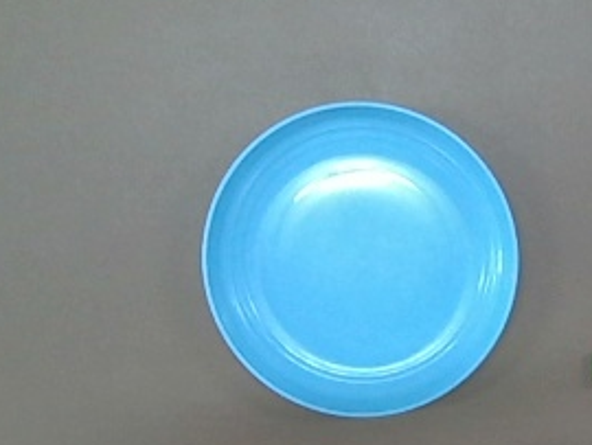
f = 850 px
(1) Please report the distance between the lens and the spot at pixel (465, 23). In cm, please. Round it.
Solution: 55
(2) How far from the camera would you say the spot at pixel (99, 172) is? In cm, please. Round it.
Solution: 58
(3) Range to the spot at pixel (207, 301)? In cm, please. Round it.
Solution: 57
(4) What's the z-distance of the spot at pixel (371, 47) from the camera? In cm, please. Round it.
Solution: 55
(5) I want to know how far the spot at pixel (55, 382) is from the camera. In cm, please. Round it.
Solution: 58
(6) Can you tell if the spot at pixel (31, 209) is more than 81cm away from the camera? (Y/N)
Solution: N
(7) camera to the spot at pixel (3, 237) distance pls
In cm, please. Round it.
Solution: 58
